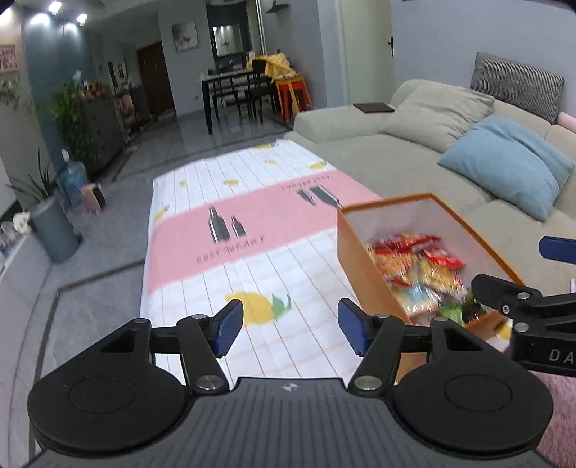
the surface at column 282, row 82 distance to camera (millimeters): 2579
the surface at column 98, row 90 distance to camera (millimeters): 2475
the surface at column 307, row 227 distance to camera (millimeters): 619
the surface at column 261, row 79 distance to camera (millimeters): 3004
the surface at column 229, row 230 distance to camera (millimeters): 643
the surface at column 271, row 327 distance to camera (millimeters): 415
